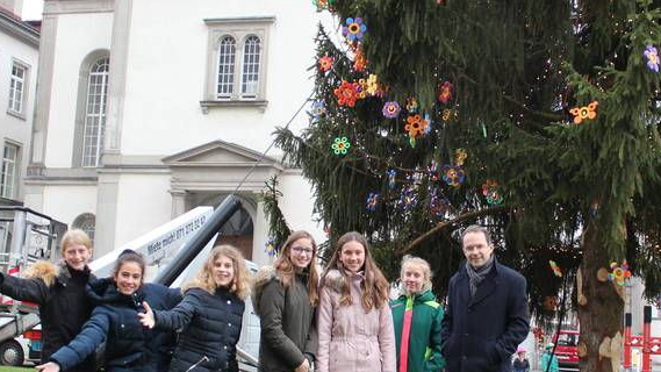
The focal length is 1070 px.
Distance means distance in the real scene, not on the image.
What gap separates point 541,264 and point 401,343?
7424mm

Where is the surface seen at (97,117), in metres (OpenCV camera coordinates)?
(-8.41, -2.46, 39.13)

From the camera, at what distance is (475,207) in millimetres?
13617

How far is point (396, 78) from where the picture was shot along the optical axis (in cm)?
1113

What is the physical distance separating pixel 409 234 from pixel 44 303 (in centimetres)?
748

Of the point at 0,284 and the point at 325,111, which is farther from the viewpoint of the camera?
the point at 325,111

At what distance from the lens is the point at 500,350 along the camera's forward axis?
270 inches

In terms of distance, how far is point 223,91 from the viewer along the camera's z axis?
120 ft

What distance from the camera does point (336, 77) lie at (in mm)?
13940

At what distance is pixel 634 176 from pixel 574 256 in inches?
199

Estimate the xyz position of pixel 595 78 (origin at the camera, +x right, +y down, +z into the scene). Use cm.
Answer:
(289, -117, 1150)

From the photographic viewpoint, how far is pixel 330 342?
7.06 m

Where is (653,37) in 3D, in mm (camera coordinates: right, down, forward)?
(2970, -1363, 9659)

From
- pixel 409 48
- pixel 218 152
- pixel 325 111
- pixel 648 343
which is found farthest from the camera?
pixel 218 152

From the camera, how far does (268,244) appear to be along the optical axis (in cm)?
1508

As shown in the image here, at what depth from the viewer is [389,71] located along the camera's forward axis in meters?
11.1

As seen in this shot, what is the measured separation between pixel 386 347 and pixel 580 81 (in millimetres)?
3931

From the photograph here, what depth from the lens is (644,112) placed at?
9.90m

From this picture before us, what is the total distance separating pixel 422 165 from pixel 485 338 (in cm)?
654

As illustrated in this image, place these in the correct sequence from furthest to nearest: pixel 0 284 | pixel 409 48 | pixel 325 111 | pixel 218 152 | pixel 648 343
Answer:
pixel 218 152
pixel 648 343
pixel 325 111
pixel 409 48
pixel 0 284

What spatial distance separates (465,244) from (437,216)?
6.43 m

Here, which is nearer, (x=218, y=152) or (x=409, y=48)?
(x=409, y=48)
